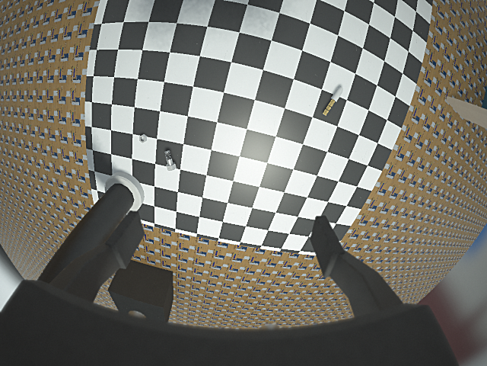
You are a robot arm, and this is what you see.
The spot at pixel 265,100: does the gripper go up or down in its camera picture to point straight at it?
up
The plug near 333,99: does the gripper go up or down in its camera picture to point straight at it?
up
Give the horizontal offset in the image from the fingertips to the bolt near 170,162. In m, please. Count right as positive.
-0.118
